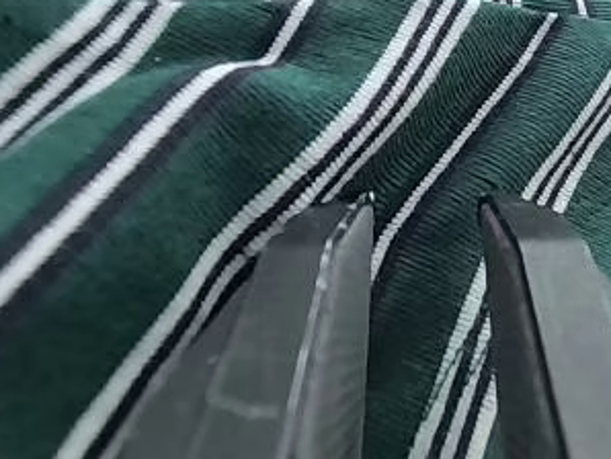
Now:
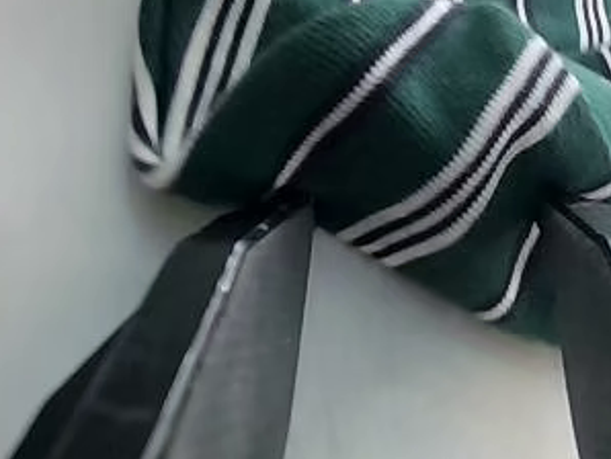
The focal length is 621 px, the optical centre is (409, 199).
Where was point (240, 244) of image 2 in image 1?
on the gripper
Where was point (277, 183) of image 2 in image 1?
moved
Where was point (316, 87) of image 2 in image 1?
moved
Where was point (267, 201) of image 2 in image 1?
on the gripper
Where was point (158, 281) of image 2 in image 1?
on the gripper
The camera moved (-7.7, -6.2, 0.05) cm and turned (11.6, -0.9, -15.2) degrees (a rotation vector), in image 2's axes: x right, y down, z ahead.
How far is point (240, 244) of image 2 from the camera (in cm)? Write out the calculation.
In image 1: it moves with the camera, so can't triangulate
Depth by eye ≈ 7.6 cm
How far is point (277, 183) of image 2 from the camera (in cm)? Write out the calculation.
In image 1: it moved, so can't triangulate
Depth by eye ≈ 9.4 cm
